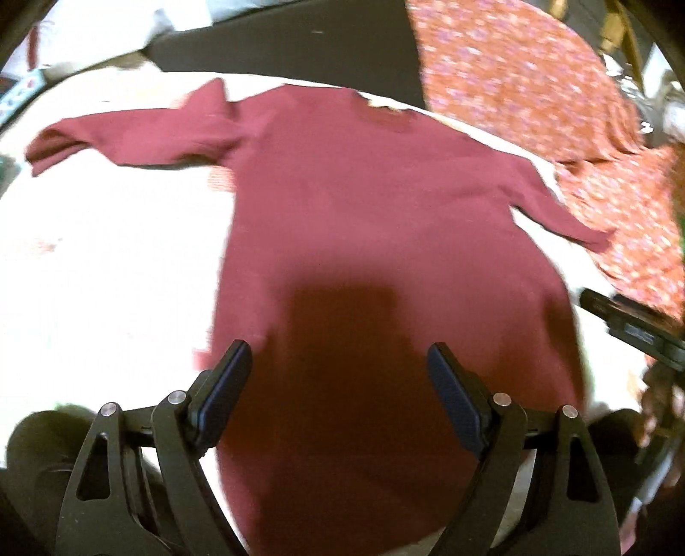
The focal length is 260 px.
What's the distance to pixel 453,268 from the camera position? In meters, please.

0.200 m

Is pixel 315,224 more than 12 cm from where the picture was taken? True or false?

true

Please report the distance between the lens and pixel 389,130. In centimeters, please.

30.3 cm

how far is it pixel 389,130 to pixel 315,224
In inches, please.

8.2 in

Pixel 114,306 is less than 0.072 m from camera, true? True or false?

false

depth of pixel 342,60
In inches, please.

14.2 in

